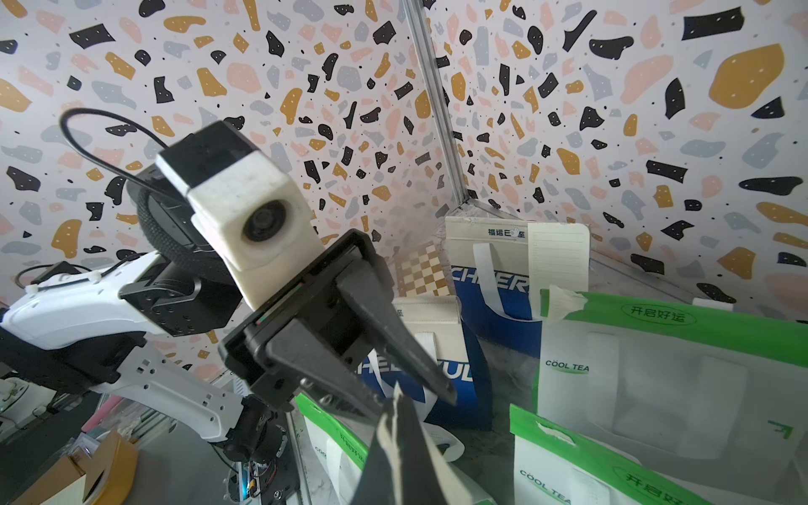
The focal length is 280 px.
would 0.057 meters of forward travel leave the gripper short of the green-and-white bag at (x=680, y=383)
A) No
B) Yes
B
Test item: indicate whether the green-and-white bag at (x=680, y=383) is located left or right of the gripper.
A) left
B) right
B
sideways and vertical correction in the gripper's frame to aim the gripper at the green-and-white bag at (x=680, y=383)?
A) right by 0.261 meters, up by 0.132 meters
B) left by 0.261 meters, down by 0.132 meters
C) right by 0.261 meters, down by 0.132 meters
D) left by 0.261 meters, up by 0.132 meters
C
